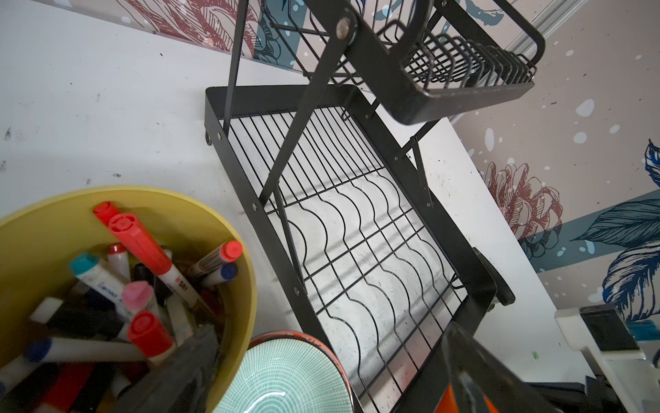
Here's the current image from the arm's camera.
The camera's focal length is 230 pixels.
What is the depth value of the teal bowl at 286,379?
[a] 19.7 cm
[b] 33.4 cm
a
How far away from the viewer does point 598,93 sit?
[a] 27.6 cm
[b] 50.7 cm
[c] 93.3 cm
b
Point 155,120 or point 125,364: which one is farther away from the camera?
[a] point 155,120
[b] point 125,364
a
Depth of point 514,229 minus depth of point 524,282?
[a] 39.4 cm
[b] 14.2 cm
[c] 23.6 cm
b
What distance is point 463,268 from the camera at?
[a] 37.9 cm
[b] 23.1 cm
a
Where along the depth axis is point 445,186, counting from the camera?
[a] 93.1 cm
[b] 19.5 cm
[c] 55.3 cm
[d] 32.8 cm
c
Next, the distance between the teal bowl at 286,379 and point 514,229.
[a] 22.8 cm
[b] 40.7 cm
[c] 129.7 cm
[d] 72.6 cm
d
